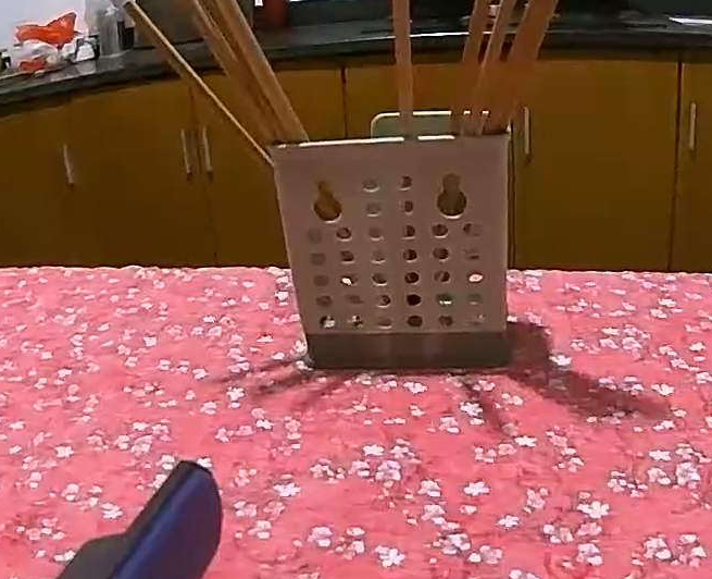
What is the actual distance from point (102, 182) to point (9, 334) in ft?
4.234

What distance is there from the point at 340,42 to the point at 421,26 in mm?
220

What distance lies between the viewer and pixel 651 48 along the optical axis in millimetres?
1310

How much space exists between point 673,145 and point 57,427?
141.3 centimetres

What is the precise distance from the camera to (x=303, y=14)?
196.1 cm

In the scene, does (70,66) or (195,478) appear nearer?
(195,478)

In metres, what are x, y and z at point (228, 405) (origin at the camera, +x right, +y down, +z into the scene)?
(-0.079, 0.070, 0.400)

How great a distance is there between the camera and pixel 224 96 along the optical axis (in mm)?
1551

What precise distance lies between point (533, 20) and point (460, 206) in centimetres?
11.7

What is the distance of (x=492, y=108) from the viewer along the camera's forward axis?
0.333 metres

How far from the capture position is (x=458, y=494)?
30.5cm

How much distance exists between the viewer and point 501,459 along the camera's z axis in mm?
323

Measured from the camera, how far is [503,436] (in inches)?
13.42

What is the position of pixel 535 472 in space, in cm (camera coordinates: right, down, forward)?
(8.5, 9.0, 31.0)

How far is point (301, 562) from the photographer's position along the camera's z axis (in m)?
0.277

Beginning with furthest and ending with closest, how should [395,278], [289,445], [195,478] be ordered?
[395,278], [289,445], [195,478]

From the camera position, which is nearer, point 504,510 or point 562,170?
point 504,510

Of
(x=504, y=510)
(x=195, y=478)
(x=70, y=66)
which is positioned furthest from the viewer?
(x=70, y=66)

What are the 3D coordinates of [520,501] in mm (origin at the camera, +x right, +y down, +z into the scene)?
(73, 99, 293)

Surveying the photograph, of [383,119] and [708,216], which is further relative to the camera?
[708,216]

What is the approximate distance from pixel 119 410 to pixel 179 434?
0.056 m

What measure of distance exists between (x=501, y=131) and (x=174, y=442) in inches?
9.86

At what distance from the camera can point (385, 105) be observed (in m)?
1.484
